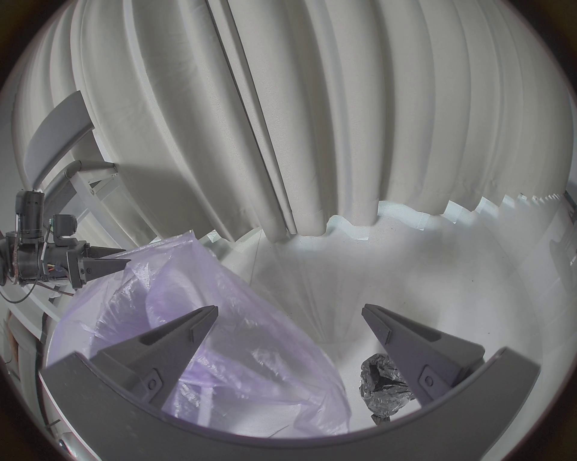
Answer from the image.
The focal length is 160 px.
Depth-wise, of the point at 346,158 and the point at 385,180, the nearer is the point at 346,158.
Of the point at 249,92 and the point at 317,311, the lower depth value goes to the point at 249,92.
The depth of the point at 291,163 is 11.5 in.
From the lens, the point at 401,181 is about 14.4 in away.
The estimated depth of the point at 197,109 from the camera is 10.4 in.
